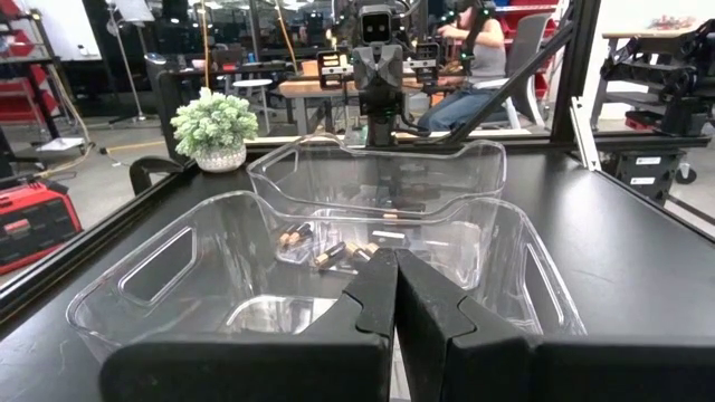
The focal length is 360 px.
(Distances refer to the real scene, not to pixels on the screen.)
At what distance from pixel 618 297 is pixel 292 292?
310 millimetres

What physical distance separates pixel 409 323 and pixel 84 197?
334.0 cm

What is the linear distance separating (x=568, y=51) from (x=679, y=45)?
27.8cm

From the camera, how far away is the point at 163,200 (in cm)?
62.5

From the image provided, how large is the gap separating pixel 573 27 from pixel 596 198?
14.24 inches

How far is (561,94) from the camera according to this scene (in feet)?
2.41

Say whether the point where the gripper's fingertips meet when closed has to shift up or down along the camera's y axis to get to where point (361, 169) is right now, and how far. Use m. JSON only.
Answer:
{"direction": "up", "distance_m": 0.076}

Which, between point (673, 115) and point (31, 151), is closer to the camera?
point (673, 115)

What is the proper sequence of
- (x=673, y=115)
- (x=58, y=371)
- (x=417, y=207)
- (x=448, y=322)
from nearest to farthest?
(x=448, y=322), (x=58, y=371), (x=417, y=207), (x=673, y=115)

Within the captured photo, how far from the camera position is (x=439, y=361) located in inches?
2.45

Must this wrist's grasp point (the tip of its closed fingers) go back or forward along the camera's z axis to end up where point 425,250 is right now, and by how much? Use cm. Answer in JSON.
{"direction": "forward", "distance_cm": 22.2}

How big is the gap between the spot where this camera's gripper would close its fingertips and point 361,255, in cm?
24.4

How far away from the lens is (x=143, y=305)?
9.79 inches

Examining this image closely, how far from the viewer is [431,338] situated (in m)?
0.07

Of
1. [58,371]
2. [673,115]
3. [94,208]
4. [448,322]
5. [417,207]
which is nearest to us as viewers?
[448,322]

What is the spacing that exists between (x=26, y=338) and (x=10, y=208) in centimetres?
221.2

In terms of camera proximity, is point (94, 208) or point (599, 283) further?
point (94, 208)

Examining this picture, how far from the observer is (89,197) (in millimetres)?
2678

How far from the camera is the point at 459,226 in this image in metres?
0.32

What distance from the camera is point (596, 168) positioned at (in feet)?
2.12

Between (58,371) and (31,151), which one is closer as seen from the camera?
(58,371)

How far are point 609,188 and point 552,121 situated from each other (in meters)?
0.26

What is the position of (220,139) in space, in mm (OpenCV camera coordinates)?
(-277, -131, 712)

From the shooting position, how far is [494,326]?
0.202ft

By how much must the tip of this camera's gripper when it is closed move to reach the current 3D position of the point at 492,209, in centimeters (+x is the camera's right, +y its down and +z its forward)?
(10.1, -1.6, 19.8)

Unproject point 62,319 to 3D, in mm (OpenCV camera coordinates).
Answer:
(-291, 111, 348)

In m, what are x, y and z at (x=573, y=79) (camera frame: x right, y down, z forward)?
(0.421, -0.249, 0.709)
